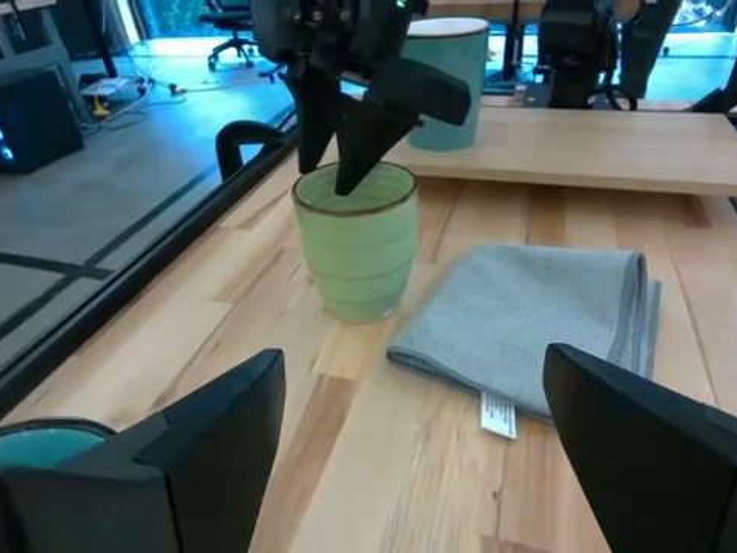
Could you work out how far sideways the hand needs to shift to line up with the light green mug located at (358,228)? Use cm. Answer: Left: 1.6 centimetres
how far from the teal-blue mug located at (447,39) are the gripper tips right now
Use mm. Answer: 434 millimetres
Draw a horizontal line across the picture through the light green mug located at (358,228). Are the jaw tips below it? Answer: Yes
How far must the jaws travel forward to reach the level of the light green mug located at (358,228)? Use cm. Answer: 21.8 centimetres
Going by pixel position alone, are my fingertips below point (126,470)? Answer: No
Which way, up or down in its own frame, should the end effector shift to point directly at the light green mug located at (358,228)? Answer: Down
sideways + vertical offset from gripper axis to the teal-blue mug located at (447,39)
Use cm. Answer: Right: 6.4 centimetres, up: 11.0 centimetres
